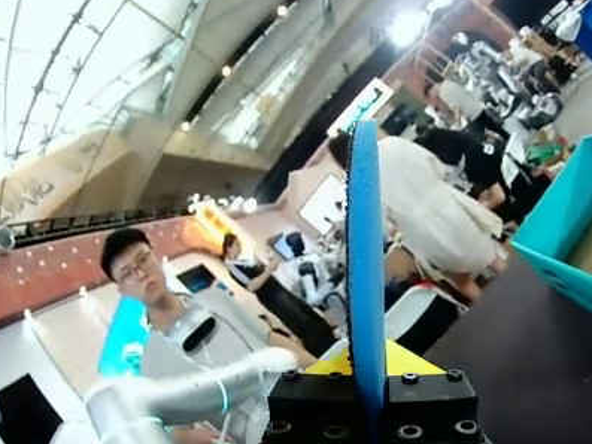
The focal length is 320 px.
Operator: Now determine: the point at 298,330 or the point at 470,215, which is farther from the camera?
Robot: point at 298,330
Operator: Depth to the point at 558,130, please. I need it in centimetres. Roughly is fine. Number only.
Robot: 251
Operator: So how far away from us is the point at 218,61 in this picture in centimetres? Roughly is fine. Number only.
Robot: 527
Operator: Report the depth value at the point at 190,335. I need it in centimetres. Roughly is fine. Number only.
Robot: 89
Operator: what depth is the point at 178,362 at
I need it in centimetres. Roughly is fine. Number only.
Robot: 86
